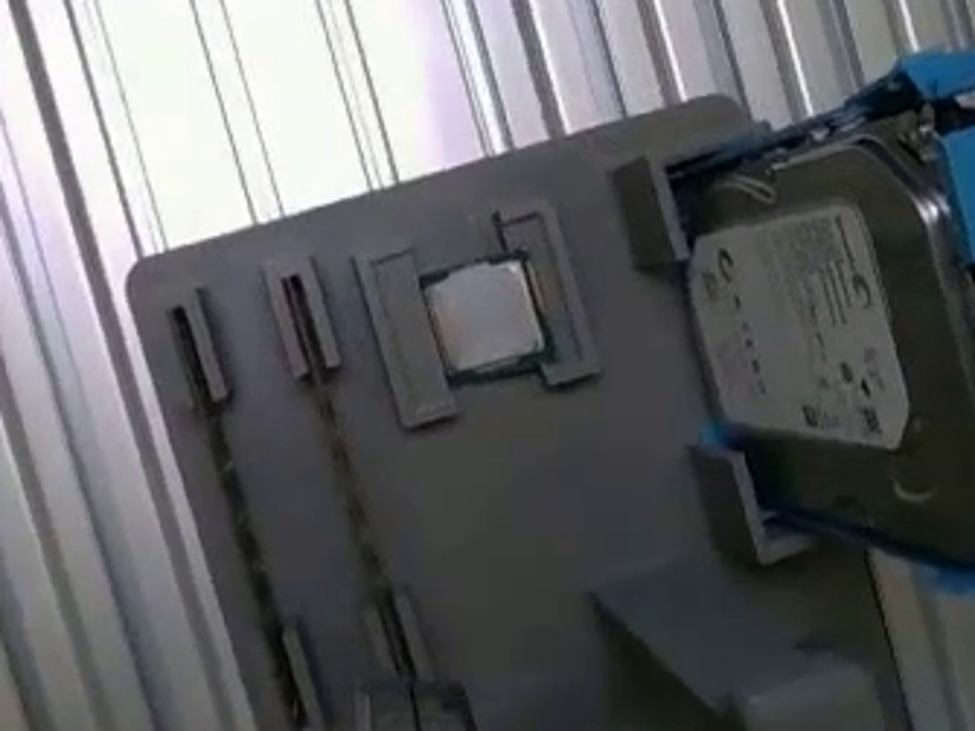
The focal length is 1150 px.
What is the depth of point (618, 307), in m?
0.369
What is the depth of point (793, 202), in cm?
27.8
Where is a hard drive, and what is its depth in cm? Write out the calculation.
Location: (880, 324)
Edge pixels: (843, 111), (927, 558)
Span in the image = √((927 - 843)² + (558 - 111)²) = 455 px
True span ≈ 10.5 cm
Depth = focal length · true span / span in the image = 1150 · 10.5 / 455 = 26.5 cm
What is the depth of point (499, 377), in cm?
36.7
